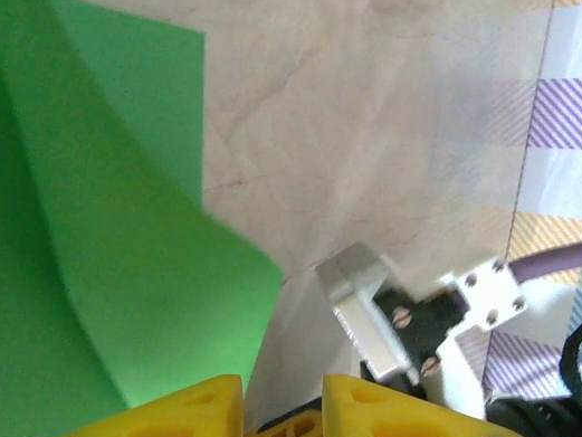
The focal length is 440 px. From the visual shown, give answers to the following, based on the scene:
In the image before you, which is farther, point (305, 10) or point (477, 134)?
point (477, 134)

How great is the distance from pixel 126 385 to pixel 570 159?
0.59m

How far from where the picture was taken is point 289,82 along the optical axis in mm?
174

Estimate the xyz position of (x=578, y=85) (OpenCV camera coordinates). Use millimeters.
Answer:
(351, -162, 546)

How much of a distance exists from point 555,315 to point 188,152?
1.938 ft

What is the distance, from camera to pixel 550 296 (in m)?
0.57

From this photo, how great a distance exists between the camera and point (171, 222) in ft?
0.46

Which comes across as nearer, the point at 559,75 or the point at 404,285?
the point at 404,285

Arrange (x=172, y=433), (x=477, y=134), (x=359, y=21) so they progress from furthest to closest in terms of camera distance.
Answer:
(x=477, y=134), (x=359, y=21), (x=172, y=433)

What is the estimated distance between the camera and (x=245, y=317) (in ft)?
0.57

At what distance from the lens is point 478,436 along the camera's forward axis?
0.06m

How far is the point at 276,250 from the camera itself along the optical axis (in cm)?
18.5

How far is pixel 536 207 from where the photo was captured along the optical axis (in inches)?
22.80

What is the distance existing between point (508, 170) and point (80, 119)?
468 mm

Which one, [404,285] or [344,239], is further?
[344,239]

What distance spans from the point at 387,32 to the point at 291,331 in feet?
0.52

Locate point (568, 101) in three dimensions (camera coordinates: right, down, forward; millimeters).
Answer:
(343, -145, 552)

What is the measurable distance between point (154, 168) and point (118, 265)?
0.101 ft

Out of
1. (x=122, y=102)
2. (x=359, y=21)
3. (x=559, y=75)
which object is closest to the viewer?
(x=122, y=102)

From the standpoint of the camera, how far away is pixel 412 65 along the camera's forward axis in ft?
0.84

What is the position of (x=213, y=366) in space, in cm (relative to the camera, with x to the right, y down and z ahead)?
(-3.0, 5.6, 16.5)

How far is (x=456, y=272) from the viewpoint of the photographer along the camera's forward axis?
0.439ft

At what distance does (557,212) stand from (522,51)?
0.757 ft
